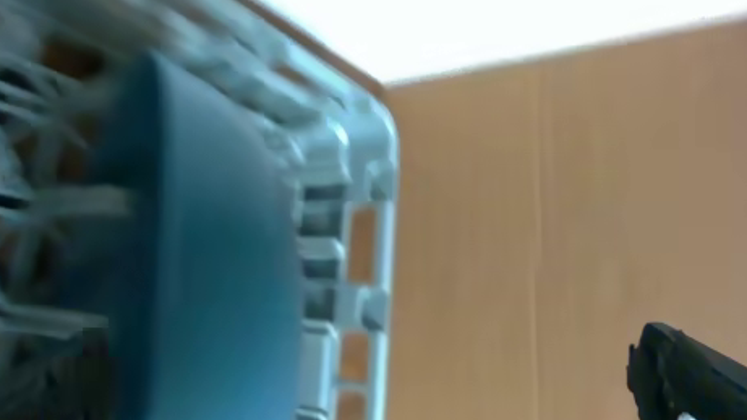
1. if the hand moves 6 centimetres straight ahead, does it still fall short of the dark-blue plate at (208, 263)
nope
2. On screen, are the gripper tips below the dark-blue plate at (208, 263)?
yep
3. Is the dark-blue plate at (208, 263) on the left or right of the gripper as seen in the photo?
left
